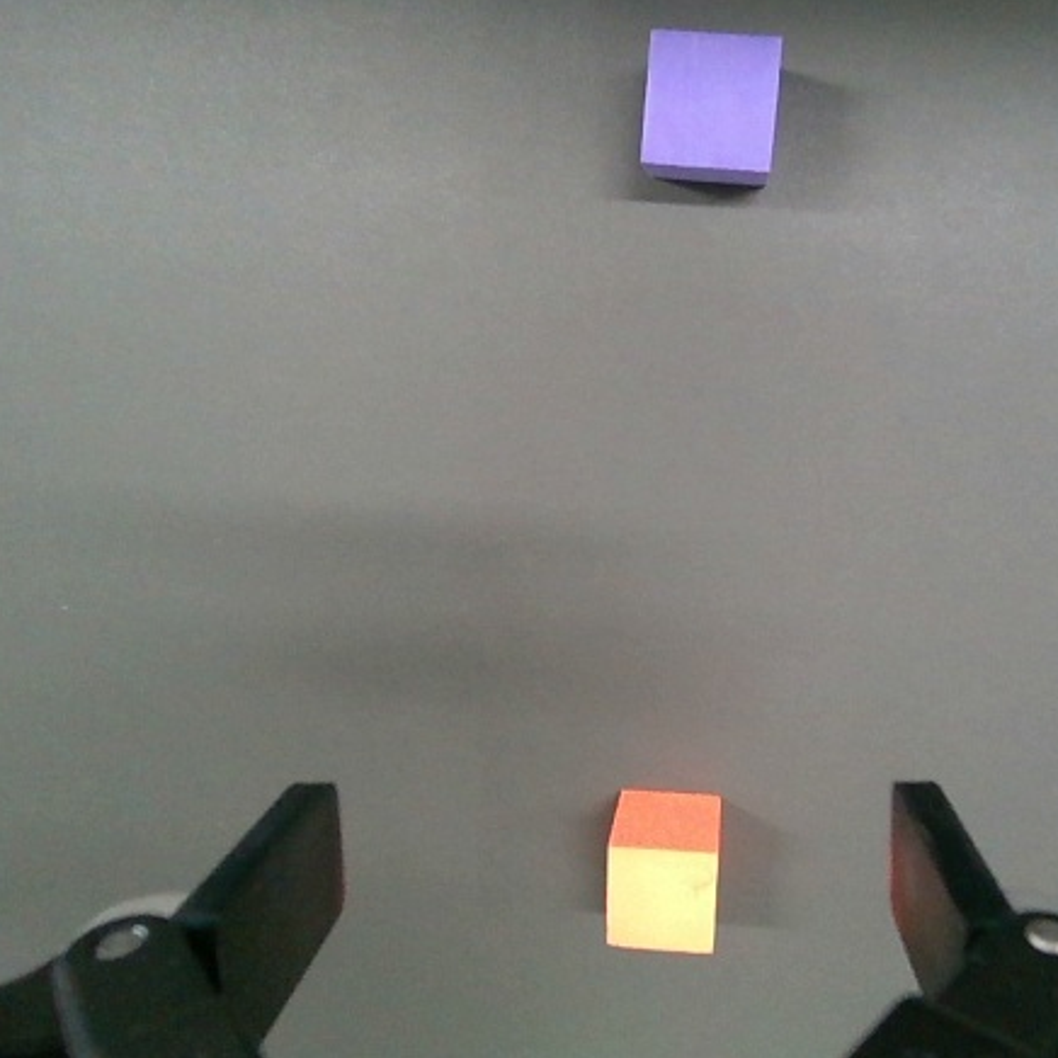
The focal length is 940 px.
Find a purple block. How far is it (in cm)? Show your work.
Position in the image: (709, 115)
Edge pixels: (705, 180), (717, 35)
Span in pixels = √((717 − 705)² + (180 − 35)²) = 145 px
Actual span ≈ 6.4 cm
Depth = focal length × actual span / span in pixels = 940 × 6.4 / 145 = 41.5 cm
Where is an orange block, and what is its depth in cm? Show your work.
Position in the image: (661, 899)
Edge pixels: (659, 948), (667, 791)
Span in pixels = √((667 − 659)² + (948 − 791)²) = 157 px
Actual span ≈ 8.5 cm
Depth = focal length × actual span / span in pixels = 940 × 8.5 / 157 = 50.9 cm
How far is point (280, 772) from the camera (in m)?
0.585
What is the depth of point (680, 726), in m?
0.558
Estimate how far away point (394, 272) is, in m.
0.520
